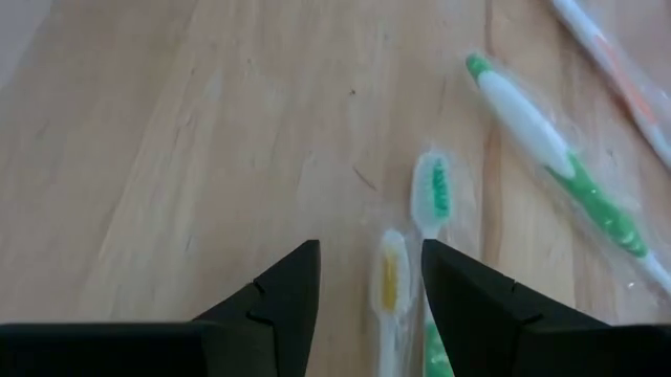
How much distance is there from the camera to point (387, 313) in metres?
0.123

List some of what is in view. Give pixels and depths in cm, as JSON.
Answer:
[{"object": "wrapped toothbrushes", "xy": [435, 194], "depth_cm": 14.2}]

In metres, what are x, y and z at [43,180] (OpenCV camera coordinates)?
(-0.096, -0.004, 0.109)

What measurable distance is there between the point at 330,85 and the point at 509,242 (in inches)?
4.00

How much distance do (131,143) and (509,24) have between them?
19.4cm

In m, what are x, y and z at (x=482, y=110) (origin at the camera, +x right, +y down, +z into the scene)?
(0.069, -0.039, 0.162)

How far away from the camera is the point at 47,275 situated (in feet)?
0.335

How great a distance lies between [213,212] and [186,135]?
3.1cm

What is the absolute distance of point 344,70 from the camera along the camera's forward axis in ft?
0.491

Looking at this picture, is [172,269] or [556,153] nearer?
[172,269]

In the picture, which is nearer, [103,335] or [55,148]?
[103,335]

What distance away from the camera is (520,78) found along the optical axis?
0.174 metres

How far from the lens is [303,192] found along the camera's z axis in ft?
0.423

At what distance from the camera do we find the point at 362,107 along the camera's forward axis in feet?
0.479

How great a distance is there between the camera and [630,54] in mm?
202

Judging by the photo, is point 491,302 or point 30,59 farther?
point 30,59

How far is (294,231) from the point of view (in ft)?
0.406

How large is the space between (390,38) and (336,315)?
12.7cm
